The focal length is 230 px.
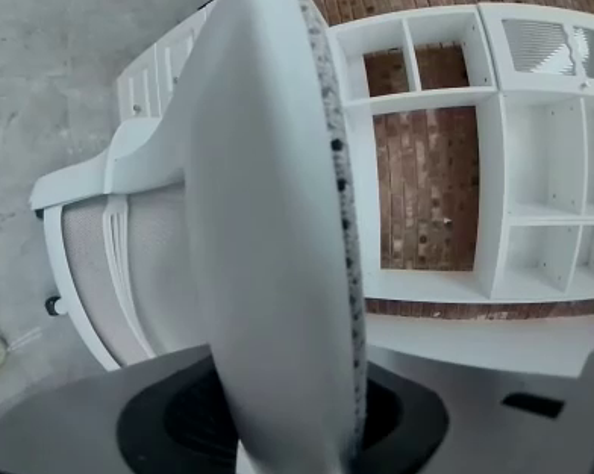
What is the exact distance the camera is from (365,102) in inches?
25.84

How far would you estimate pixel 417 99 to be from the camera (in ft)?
2.055

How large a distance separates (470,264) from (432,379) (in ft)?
3.858

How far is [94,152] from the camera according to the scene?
0.587 meters

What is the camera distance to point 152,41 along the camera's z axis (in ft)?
2.318

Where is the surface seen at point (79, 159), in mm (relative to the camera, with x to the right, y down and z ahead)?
(-713, -248, 543)

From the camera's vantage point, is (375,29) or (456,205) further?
(456,205)

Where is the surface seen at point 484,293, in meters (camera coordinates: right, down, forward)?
(0.700, 0.216, 0.734)

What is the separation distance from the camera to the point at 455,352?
88.6 centimetres

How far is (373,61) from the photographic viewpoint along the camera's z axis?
0.820 m

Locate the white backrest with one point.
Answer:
[275,208]

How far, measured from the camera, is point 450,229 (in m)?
0.946

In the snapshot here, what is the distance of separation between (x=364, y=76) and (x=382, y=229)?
685mm

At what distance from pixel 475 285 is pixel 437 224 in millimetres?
309

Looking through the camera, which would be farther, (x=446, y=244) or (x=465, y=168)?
(x=446, y=244)

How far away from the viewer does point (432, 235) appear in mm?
988

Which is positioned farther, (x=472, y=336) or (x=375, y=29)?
(x=472, y=336)

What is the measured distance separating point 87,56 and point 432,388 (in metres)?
1.132
